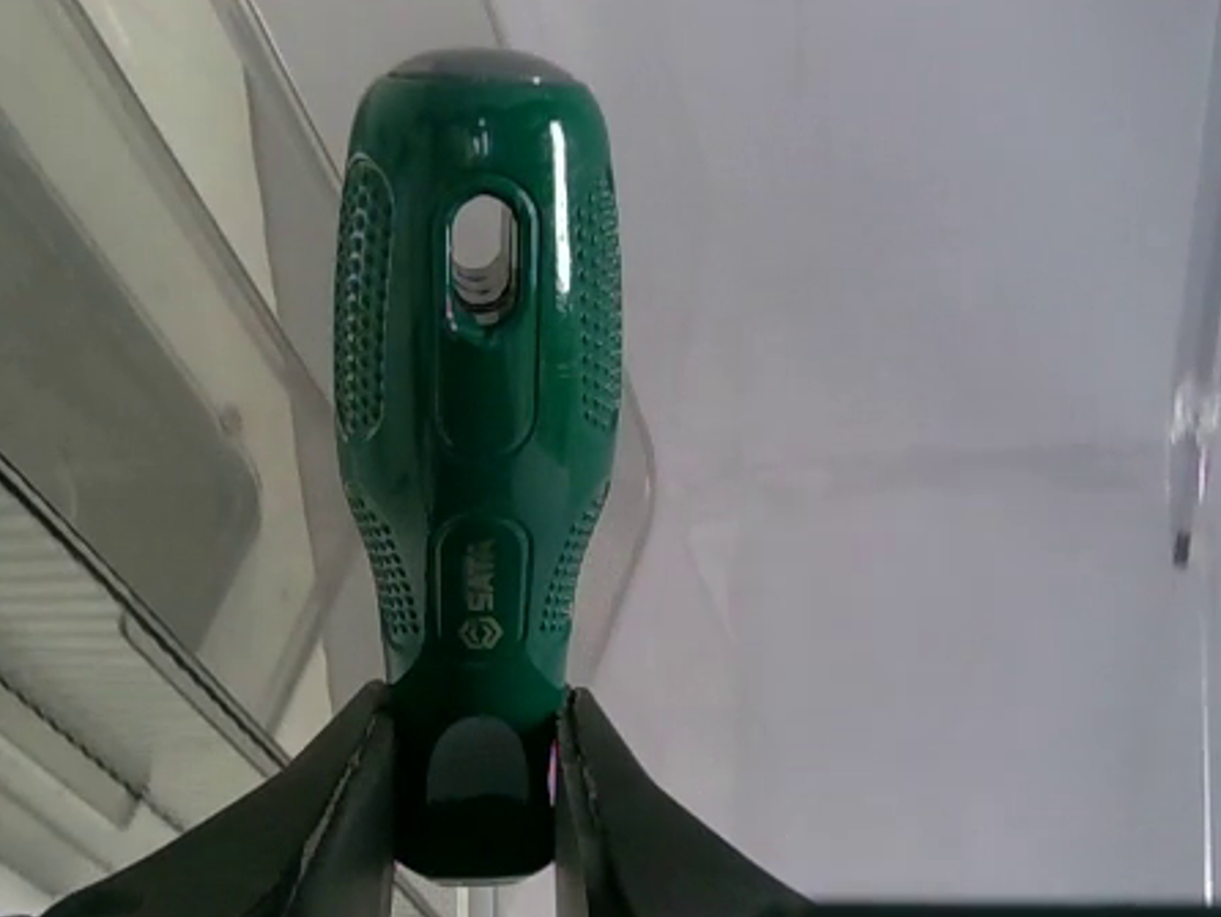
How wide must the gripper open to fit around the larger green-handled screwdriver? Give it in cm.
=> 3.1 centimeters
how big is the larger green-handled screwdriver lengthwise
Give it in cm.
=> 9.4 centimeters
